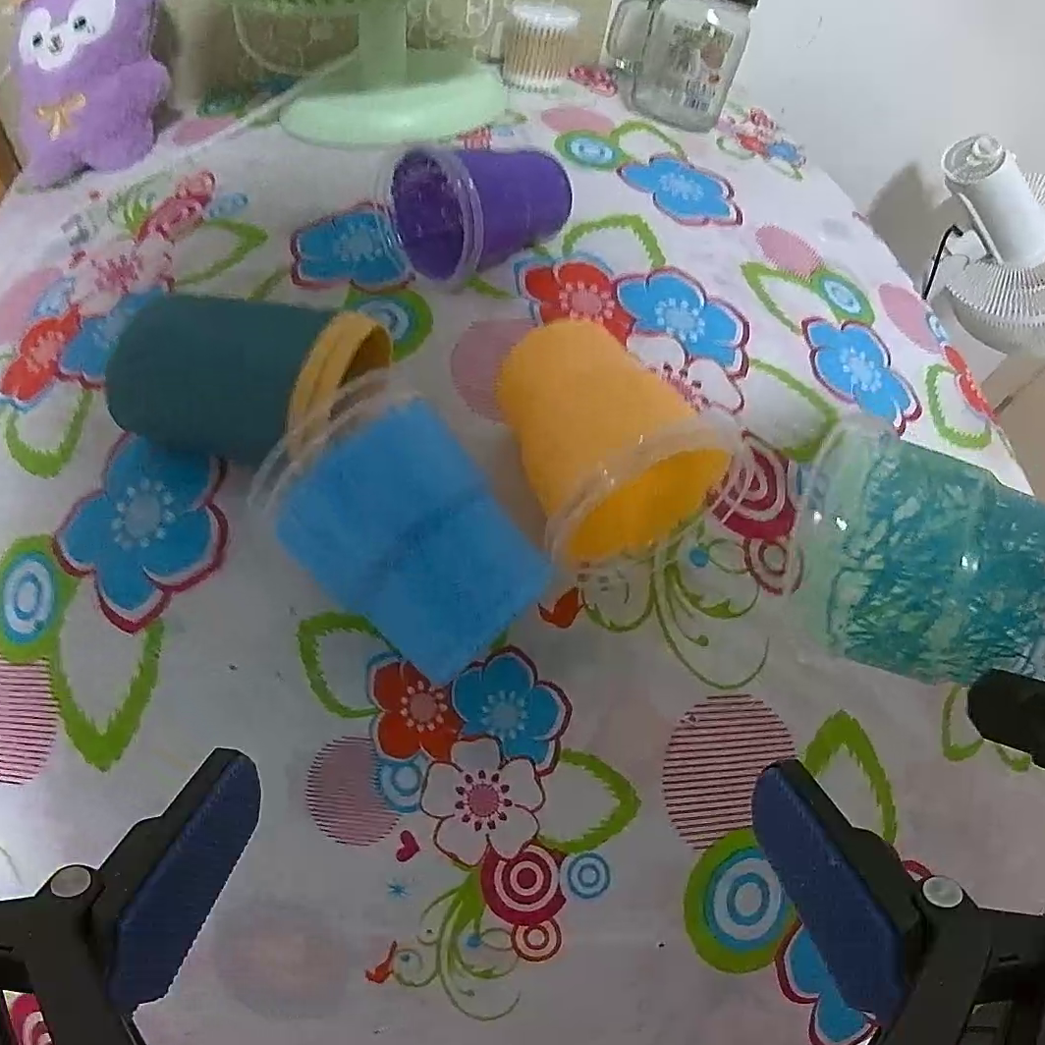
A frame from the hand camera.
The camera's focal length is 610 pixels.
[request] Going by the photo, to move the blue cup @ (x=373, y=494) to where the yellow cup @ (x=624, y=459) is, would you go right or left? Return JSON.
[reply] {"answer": "right"}
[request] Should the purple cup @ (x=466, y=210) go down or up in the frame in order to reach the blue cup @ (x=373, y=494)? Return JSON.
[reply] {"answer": "down"}
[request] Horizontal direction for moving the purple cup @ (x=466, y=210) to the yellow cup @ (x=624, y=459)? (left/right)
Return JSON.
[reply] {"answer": "right"}
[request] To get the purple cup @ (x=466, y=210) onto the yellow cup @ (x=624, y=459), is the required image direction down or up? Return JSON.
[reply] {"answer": "down"}
